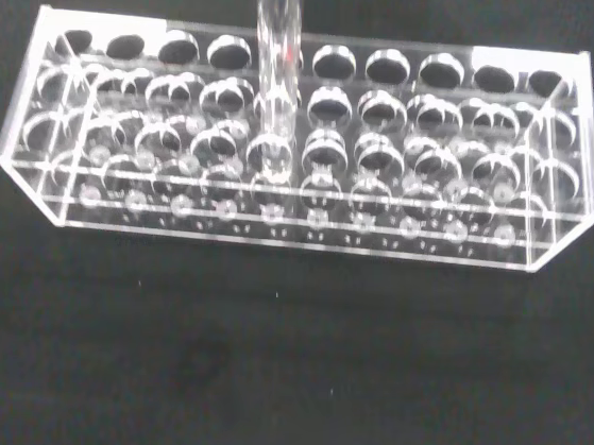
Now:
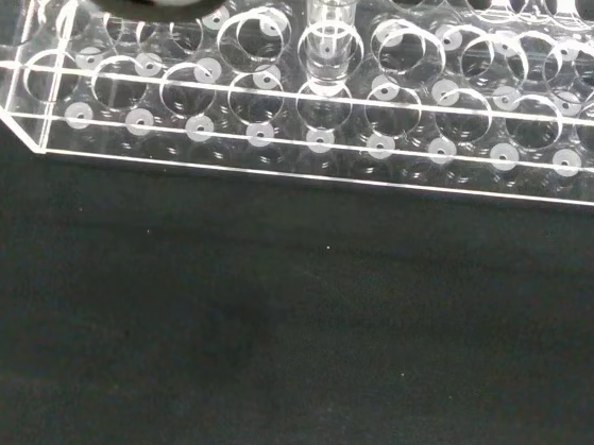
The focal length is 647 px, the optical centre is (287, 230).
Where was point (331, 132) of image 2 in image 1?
[280, 208]
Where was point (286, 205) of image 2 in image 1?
[246, 263]
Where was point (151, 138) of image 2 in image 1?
[144, 214]
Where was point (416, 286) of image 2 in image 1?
[343, 324]
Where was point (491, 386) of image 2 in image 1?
[400, 400]
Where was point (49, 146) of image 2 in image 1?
[67, 219]
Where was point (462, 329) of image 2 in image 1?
[379, 357]
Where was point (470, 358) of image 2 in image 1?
[384, 379]
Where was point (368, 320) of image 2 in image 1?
[307, 350]
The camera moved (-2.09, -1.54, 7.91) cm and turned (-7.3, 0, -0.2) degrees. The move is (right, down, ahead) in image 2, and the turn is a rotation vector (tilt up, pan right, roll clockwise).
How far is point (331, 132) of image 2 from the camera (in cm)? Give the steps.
Match in image 1: (280, 208)
Lens distortion: small
With the camera's turn undone = (280, 208) rotated by (7.3, 0, 0.2) degrees = (280, 125)
Disparity in x = 280 − 331 = -51 px
Pixels from centre = 280 − 287 = -7 px
Depth = (focal length × move right − pixels from centre × move ahead) ÷ disparity = (647 × (-2.09) − (-7) × 7.91) ÷ (-51) = (-1352.23 − (-55.37)) ÷ (-51) = -1296.86 ÷ (-51) = 25.4 cm
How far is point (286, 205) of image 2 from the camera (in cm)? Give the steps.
Match in image 1: (246, 263)
Lens distortion: small
With the camera's turn undone = (246, 263) rotated by (7.3, 0, 0.2) degrees = (246, 180)
Disparity in x = 246 − 286 = -40 px
Pixels from centre = 246 − 287 = -41 px
Depth = (focal length × move right − pixels from centre × move ahead) ÷ disparity = (647 × (-2.09) − (-41) × 7.91) ÷ (-40) = (-1352.23 − (-324.31)) ÷ (-40) = -1027.92 ÷ (-40) = 25.7 cm
